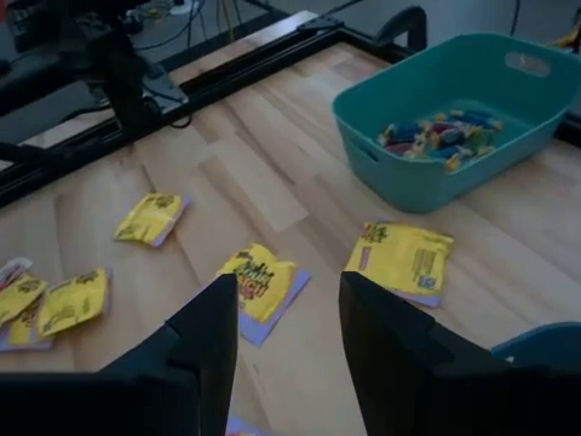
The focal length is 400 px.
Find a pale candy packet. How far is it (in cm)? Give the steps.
Location: (76, 298)
Opposite edges: (38, 316), (109, 287)
Size in pixels = √((109 - 38)² + (316 - 287)²) = 77 px
Real size ≈ 7.4 cm
Depth = focal length · real size / size in pixels = 400 · 7.4 / 77 = 38.4 cm
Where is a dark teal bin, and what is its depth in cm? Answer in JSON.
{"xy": [496, 74], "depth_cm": 42.1}
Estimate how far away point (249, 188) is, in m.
0.469
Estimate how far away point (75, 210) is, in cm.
53.4
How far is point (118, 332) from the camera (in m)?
0.377
